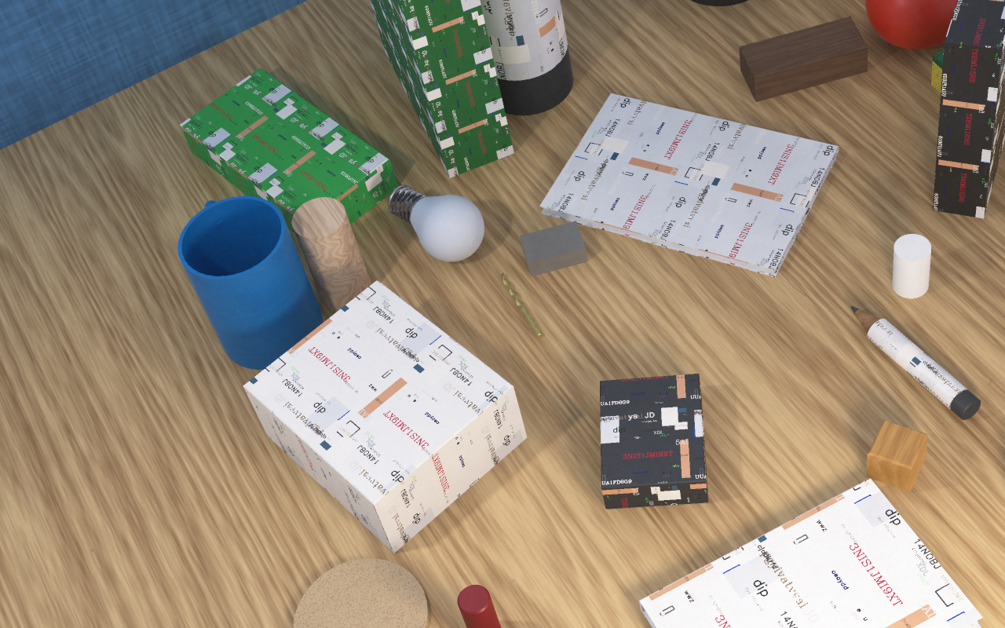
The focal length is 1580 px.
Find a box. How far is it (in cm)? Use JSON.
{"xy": [387, 413], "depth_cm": 106.8}
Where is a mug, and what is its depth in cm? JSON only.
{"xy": [257, 294], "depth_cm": 113.0}
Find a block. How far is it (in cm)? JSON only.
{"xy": [803, 59], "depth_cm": 126.8}
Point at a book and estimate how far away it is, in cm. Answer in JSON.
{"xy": [821, 576], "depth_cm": 99.4}
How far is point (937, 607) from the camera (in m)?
0.968
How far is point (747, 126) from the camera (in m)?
1.258
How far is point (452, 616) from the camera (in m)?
1.035
